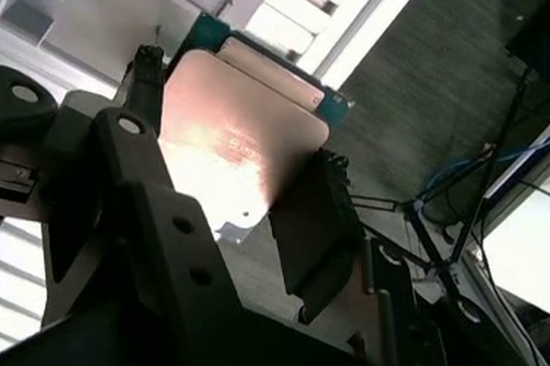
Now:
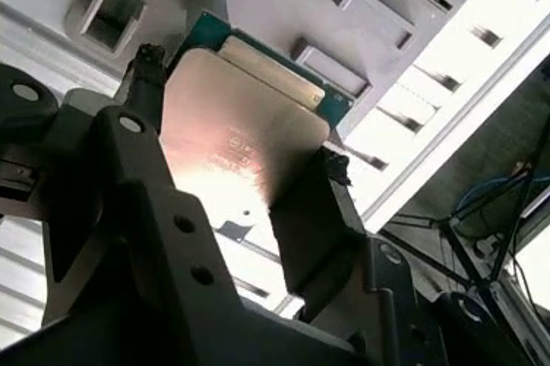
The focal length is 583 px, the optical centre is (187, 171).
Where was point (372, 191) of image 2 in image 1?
hidden
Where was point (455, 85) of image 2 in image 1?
[332, 8]
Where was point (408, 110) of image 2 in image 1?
[282, 36]
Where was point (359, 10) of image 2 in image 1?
out of view
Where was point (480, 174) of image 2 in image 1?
[447, 157]
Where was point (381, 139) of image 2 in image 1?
hidden
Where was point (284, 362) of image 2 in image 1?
on the gripper
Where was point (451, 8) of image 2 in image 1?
out of view
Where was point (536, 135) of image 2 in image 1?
[503, 115]
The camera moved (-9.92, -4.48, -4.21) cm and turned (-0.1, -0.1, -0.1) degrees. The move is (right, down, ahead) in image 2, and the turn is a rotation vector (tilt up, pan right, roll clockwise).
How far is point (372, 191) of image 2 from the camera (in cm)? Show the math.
Match in image 1: hidden, so can't triangulate
Depth by eye ≈ 46.9 cm
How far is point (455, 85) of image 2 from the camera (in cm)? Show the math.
Match in image 1: (332, 8)
Lens distortion: small
With the camera's turn undone = (332, 8) rotated by (0.1, 0.1, 0.1) degrees = (333, 7)
Disparity in x = 333 − 455 = -122 px
Pixels from centre = 333 − 187 = 146 px
Depth = (focal length × move right − pixels from centre × move ahead) / disparity = (583 × (-9.92) − 146 × (-4.21)) / (-122) = (-5783.36 − (-614.66)) / (-122) = -5168.7 / (-122) = 42.4 cm
